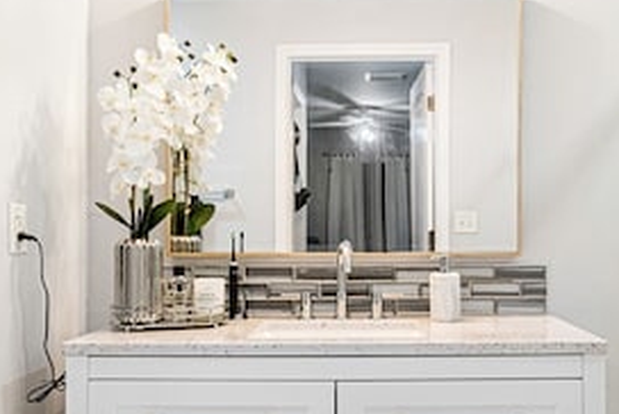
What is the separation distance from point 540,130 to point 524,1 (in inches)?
15.0

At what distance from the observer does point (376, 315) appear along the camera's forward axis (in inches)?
103

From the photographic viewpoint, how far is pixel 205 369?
1994mm

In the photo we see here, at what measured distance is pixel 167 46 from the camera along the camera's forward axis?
7.59 ft

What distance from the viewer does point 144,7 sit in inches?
108

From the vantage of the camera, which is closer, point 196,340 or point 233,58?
point 196,340

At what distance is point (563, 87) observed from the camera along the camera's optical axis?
2644mm

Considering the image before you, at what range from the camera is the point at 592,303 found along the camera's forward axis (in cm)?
260

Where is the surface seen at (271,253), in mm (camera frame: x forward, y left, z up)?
(2642, 106, -137)

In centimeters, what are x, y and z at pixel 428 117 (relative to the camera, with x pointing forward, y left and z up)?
(263, -35, 26)

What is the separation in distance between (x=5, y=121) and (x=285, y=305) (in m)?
0.95

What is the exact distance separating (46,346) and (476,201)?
1.24m

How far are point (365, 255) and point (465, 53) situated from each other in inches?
25.7

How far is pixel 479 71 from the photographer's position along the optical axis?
8.65 ft

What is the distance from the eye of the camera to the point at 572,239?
261 cm

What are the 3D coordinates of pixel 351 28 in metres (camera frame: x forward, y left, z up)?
(2.67, -0.13, 0.51)

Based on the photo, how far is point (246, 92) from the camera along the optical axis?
2659 millimetres

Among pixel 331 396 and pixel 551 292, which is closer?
pixel 331 396

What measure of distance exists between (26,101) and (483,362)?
1.24 metres

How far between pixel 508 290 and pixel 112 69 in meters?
1.33

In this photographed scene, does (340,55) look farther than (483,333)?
Yes
